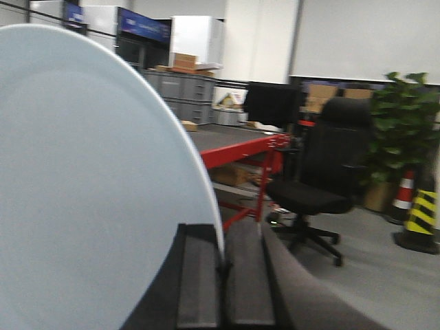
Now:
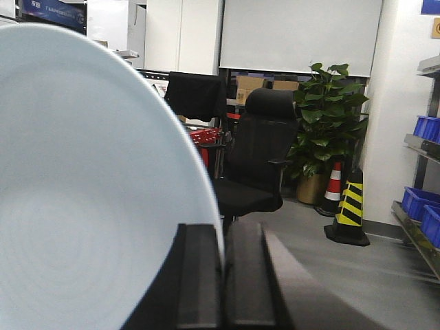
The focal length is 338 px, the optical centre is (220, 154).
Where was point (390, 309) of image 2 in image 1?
out of view
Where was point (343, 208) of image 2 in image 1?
[414, 216]
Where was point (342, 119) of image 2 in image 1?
[417, 128]
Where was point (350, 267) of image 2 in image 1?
[419, 273]
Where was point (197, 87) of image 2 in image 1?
[273, 95]
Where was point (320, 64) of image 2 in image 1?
[397, 73]
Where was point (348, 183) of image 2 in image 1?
[420, 191]
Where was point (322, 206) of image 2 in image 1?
[390, 214]
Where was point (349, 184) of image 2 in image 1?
[421, 192]
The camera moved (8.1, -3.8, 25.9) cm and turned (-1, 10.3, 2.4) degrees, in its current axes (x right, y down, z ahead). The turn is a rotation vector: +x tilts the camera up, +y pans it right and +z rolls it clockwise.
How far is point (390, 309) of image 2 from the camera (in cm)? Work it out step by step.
Match in image 1: out of view, so can't triangulate
Depth ≈ 178.7 cm
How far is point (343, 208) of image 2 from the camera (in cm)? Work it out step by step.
Match in image 1: (414, 216)
Lens distortion: small
With the camera's turn undone = (414, 216) rotated by (1, -10.3, -2.4) degrees = (342, 199)
Parallax in y = 199 - 208 = -9 px, too small to triangulate
Depth ≈ 258.0 cm
